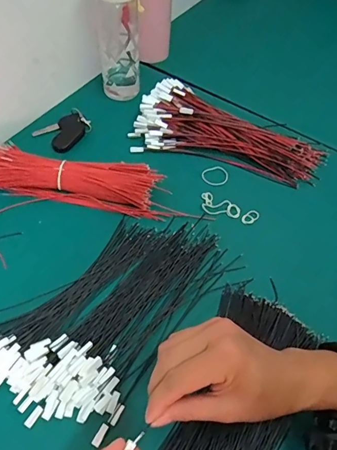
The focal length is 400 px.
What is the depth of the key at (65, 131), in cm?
59.8
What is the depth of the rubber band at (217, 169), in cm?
56.8
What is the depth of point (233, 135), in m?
0.579
